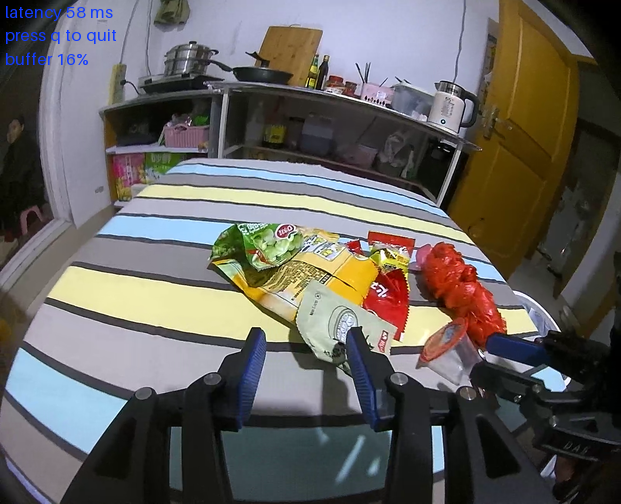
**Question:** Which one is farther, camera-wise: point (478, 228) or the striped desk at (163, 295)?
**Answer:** point (478, 228)

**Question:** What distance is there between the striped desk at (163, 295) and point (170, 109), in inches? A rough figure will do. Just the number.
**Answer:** 47

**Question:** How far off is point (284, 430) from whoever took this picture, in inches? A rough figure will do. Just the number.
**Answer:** 4

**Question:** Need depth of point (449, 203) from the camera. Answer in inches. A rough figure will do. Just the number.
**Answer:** 42

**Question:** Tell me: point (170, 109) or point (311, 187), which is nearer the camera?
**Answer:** point (311, 187)

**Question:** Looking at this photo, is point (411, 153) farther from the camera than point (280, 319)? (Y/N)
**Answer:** Y

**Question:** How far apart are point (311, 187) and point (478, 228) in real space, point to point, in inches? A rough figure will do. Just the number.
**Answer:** 47

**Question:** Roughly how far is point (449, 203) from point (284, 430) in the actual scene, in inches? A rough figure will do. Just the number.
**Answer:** 51

